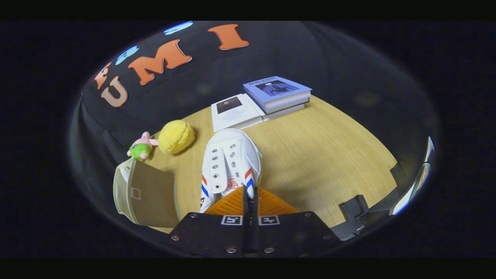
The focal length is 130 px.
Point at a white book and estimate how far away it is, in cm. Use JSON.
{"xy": [235, 114], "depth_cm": 43.2}
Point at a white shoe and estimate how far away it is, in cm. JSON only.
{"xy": [231, 169], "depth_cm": 15.1}
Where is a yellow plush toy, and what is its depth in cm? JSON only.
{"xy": [176, 136], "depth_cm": 37.3}
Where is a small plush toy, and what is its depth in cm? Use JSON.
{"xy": [143, 151], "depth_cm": 42.6}
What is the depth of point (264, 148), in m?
0.327
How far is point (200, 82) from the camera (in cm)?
58.5
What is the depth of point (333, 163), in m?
0.245
